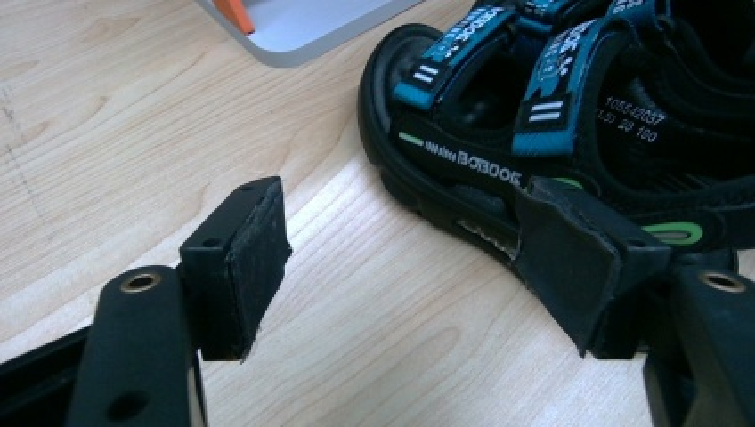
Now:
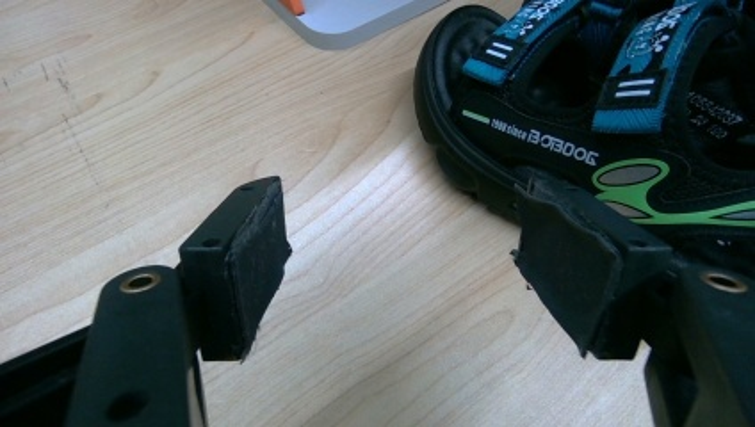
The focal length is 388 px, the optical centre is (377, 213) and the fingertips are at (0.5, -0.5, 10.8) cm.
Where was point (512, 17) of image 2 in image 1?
[441, 38]
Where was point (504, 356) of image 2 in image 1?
[451, 374]
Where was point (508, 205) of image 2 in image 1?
[452, 222]
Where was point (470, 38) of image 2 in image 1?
[410, 57]
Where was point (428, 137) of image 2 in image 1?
[372, 158]
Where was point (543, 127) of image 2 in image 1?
[470, 148]
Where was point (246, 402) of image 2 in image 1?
out of view
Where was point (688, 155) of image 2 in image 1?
[597, 175]
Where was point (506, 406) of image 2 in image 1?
[453, 424]
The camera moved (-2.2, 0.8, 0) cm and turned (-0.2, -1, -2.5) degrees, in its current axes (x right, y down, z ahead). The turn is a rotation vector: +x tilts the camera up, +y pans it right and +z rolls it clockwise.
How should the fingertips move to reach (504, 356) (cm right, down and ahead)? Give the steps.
Same point in image 1: (451, 374)
Lens distortion: small
Corrected for the turn = (451, 374) rotated by (0.2, 1, 2.5) degrees = (451, 376)
Shift in x = 451 − 504 = -53 px
Pixels from centre = 451 − 377 = 74 px
Depth = (focal length × move right − pixels from centre × move ahead) / shift = (388 × (-2.2) − 74 × 0) / (-53) = (-853.6 − 0) / (-53) = -853.6 / (-53) = 16.1 cm
Right of the camera = (x − centre x) × depth / focal length = (504 − 377) × 16.1 / 388 = 5.3 cm
Down from the camera = (y − centre y) × depth / focal length = (356 − 213) × 16.1 / 388 = 5.9 cm
From the fingertips = (right, down, depth) − fingertips = (5.3, 5.9, 16.1) − (0.5, -0.5, 10.8) = (4.8, 6.4, 5.3) cm
If I closed now, would that point be between the fingertips? no
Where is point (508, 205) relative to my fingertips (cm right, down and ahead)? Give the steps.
Same point in image 1: (452, 222)
Lens distortion: small
Corrected for the turn = (452, 222) rotated by (0.2, 1, 2.5) degrees = (459, 224)
Shift in x = 459 − 508 = -49 px
Pixels from centre = 459 − 377 = 82 px
Depth = (focal length × move right − pixels from centre × move ahead) / shift = (388 × (-2.2) − 82 × 0) / (-49) = (-853.6 − 0) / (-49) = -853.6 / (-49) = 17.4 cm
Right of the camera = (x − centre x) × depth / focal length = (508 − 377) × 17.4 / 388 = 5.9 cm
Down from the camera = (y − centre y) × depth / focal length = (205 − 213) × 17.4 / 388 = -0.4 cm
From the fingertips = (right, down, depth) − fingertips = (5.9, -0.4, 17.4) − (0.5, -0.5, 10.8) = (5.4, 0.1, 6.6) cm
If I closed now, would that point be between the fingertips? no
